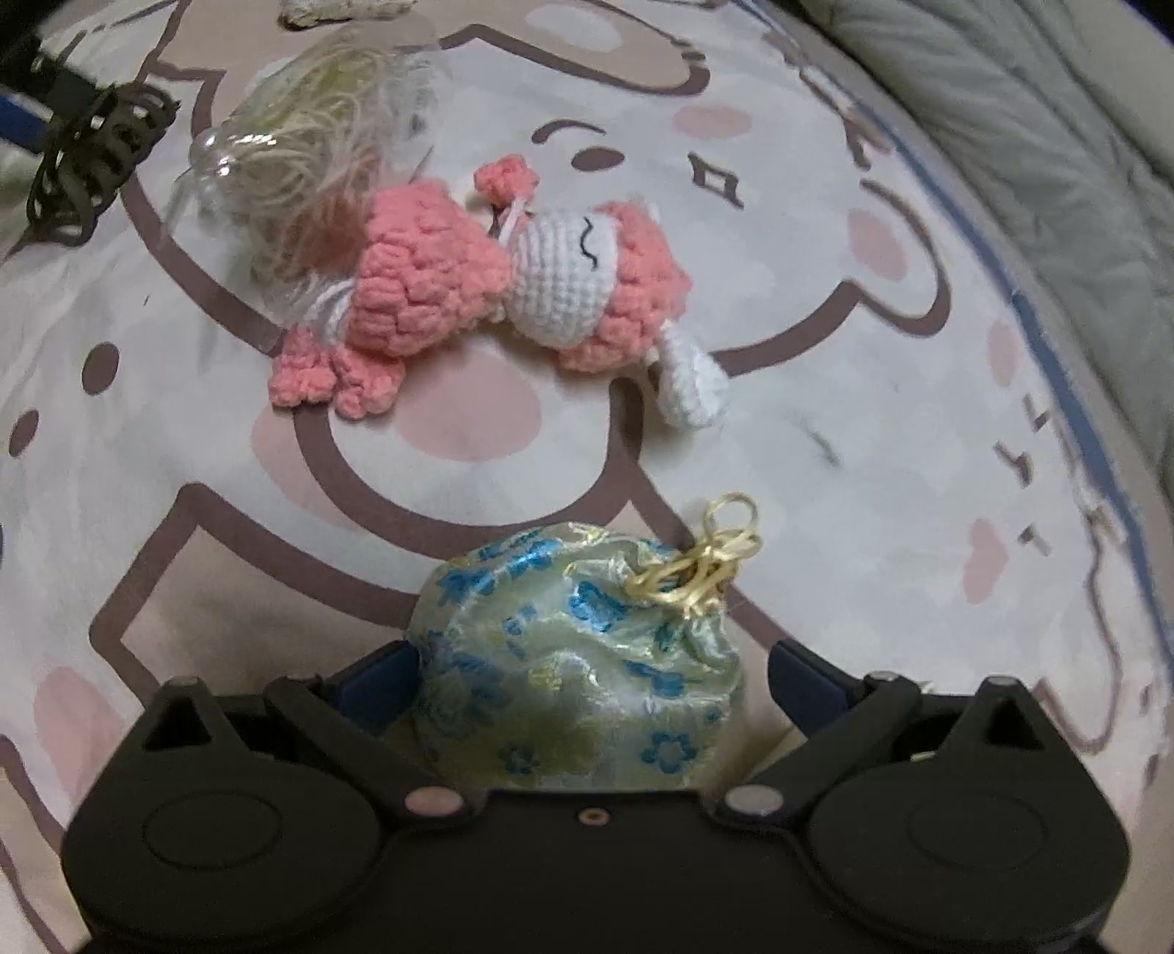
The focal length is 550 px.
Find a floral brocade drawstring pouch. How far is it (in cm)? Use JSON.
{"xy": [580, 660], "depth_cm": 10.9}
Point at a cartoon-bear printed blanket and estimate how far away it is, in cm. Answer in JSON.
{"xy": [952, 531], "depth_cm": 21.1}
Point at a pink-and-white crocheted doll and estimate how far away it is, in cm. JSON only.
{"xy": [593, 286], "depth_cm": 14.1}
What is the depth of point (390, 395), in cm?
14.6
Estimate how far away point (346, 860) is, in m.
0.042
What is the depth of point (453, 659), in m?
0.112
